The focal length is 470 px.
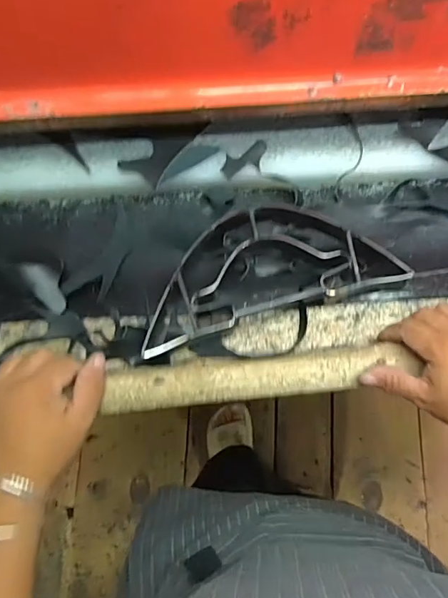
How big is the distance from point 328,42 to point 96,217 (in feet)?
0.971

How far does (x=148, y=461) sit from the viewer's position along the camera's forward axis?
4.192ft

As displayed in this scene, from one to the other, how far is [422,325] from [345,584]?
0.757 ft

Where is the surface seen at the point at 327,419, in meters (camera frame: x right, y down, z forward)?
(0.290, 0.334, 1.296)

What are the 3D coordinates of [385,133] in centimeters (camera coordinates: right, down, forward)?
(18.0, -18.5, 49.6)

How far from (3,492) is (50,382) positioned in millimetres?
82

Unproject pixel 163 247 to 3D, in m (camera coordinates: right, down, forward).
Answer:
(-0.063, -0.055, 0.505)

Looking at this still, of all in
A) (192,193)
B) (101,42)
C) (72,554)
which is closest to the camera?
(101,42)

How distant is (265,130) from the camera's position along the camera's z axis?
503 millimetres

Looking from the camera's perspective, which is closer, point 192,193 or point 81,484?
point 192,193

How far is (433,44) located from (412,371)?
1.007 feet

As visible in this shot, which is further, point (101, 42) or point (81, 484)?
point (81, 484)

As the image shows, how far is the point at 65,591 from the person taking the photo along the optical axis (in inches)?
46.96

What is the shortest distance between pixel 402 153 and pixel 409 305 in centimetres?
16.7

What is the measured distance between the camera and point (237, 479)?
0.987m

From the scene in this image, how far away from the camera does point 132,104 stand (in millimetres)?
463

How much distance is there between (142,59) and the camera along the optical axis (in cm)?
42.1

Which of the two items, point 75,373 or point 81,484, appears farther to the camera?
point 81,484

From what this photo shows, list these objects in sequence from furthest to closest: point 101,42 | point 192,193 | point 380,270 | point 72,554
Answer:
point 72,554 → point 192,193 → point 380,270 → point 101,42

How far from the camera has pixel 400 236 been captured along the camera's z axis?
0.499 metres

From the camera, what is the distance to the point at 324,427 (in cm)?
129.3

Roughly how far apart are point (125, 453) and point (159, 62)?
42.26 inches

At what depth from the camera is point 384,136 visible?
1.623 ft
